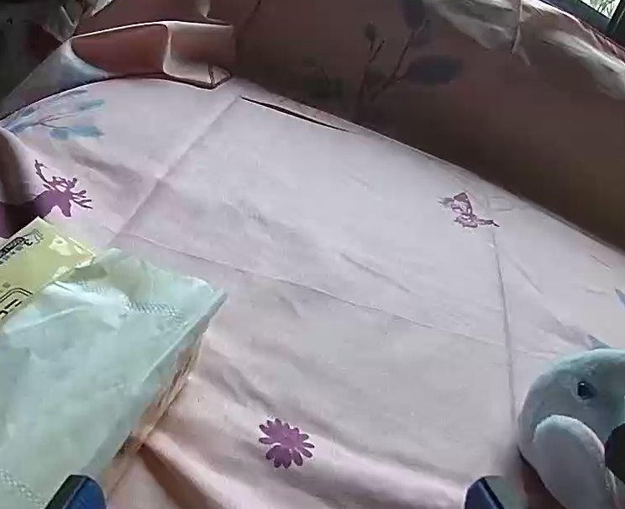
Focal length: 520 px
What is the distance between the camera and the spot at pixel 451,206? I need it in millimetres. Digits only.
419
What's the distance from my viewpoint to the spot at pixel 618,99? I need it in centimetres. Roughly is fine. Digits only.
50
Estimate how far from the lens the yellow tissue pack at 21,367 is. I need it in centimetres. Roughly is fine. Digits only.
13
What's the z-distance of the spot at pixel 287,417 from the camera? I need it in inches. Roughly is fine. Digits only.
9
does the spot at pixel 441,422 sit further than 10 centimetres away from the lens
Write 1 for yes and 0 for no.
1
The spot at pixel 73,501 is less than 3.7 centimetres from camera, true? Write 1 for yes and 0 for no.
0
